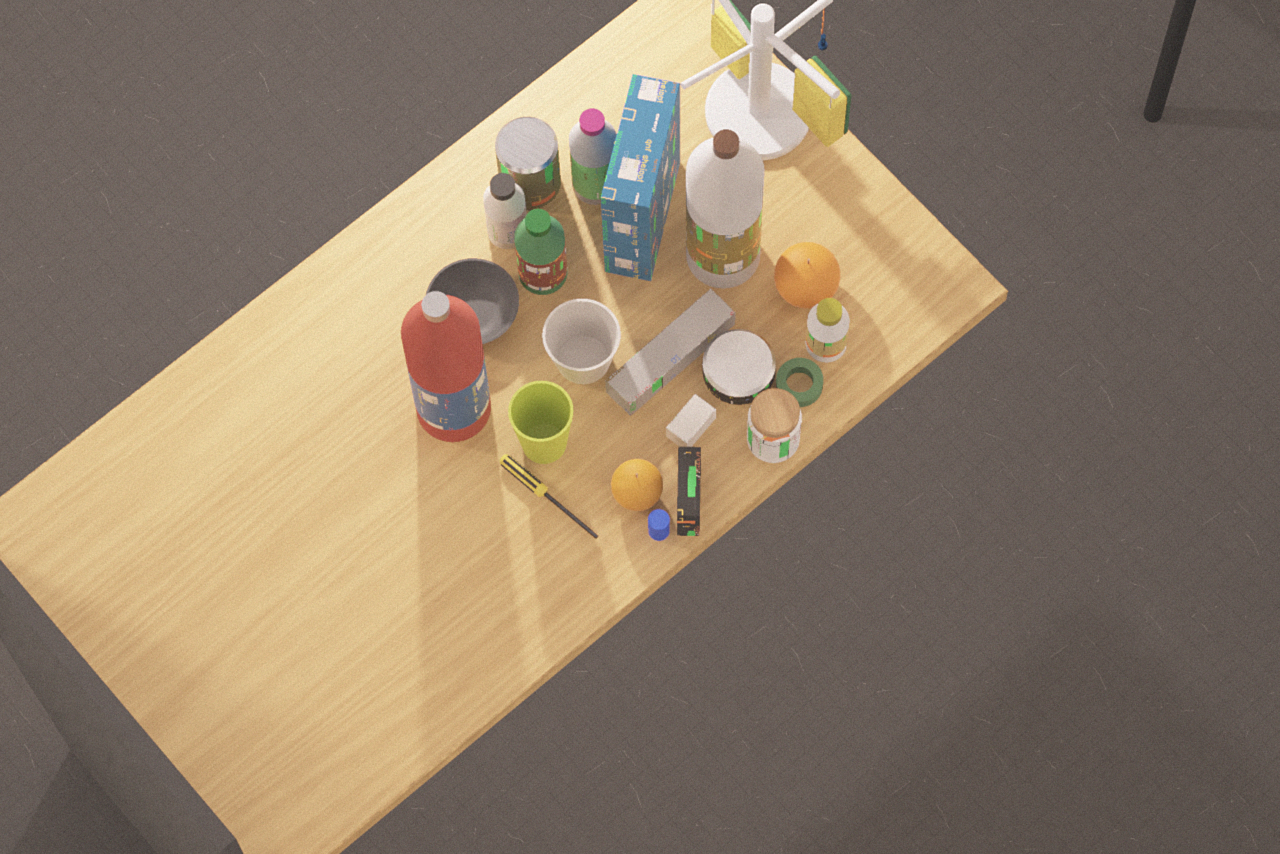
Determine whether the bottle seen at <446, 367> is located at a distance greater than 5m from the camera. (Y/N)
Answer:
N
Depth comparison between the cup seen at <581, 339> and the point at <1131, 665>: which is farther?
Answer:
the point at <1131, 665>
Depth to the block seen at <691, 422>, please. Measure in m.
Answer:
3.94m
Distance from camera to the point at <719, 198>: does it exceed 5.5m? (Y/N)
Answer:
N
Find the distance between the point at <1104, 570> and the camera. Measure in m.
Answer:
4.88m
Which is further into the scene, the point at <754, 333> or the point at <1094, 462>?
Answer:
the point at <1094, 462>
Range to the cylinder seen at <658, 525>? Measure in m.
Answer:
3.89m
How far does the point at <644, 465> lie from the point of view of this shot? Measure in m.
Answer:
3.90m
